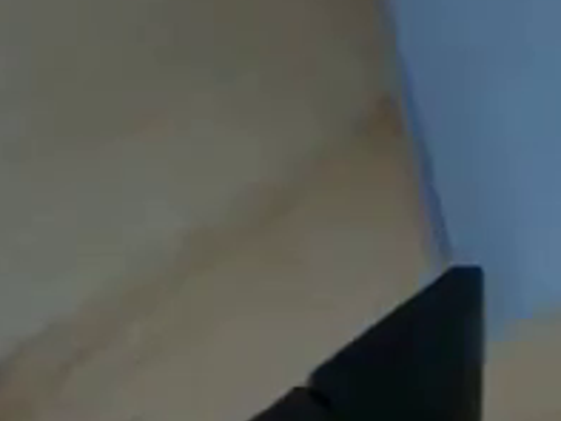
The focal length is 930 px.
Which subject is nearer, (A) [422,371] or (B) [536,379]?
(A) [422,371]

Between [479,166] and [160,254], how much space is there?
1.87 inches

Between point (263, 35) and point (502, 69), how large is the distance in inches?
1.29

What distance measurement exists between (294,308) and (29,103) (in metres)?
0.047

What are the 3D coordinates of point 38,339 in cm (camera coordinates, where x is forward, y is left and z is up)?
(14.9, 3.3, -1.8)

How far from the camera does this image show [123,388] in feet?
0.502

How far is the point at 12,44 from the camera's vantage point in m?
0.129

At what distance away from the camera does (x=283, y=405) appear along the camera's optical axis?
7.4 centimetres

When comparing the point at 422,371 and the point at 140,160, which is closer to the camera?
the point at 422,371

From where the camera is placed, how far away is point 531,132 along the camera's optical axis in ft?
0.429

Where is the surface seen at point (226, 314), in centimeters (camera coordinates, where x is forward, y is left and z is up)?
(14.7, 0.7, -1.5)

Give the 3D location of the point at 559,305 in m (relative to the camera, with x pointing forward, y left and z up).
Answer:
(0.146, -0.045, -0.016)

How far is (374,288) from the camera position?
0.145m

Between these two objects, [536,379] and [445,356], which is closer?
[445,356]

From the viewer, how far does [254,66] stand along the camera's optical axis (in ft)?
0.423

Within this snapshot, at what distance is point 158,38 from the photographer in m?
0.128

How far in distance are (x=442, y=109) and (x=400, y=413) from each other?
68 millimetres

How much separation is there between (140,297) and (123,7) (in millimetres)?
43

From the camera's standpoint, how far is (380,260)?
0.142m

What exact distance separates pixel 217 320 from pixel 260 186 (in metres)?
0.023

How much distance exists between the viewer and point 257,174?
0.447ft
